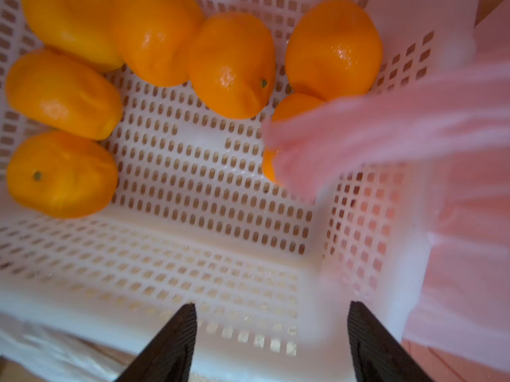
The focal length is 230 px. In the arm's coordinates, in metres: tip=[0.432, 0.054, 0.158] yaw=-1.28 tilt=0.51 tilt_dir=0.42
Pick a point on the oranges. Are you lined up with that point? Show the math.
Oranges: pixel (232, 64)
Going straight down, the gripper lands at: (283, 246)
Gap right in the image ≈ -0.035 m
Gap up in the image ≈ 0.134 m
Image right, in the arm's axes = (cos(yaw), sin(yaw)) = (cos(-1.28), sin(-1.28)) = (0.287, -0.958)
Image up, in the arm's axes = (-sin(yaw), cos(yaw)) = (0.958, 0.287)
Move = gap right × image right + gap up × image up = -0.035 × (0.287, -0.958) + 0.134 × (0.958, 0.287) = (0.118, 0.072) m
Target = tip + move = (0.432, 0.054) + (0.118, 0.072) = (0.550, 0.126) m
Length of the move = √(0.118² + 0.072²) = 0.138 m
Lined up (within 0.02 m)? 0.138 ≥ 0.02, so no
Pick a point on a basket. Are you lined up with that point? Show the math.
Basket: pixel (201, 240)
Going straight down, the gripper lands at: (283, 246)
Gap right in the image ≈ -0.082 m
Gap up in the image ≈ 0.005 m
Image right, in the arm's axes = (cos(yaw), sin(yaw)) = (cos(-1.28), sin(-1.28)) = (0.287, -0.958)
Image up, in the arm's axes = (-sin(yaw), cos(yaw)) = (0.958, 0.287)
Move = gap right × image right + gap up × image up = -0.082 × (0.287, -0.958) + 0.005 × (0.958, 0.287) = (-0.019, 0.080) m
Target = tip + move = (0.432, 0.054) + (-0.019, 0.080) = (0.413, 0.134) m
Length of the move = √((-0.019)² + 0.080²) = 0.082 m
Lined up (within 0.02 m)? 0.082 ≥ 0.02, so no
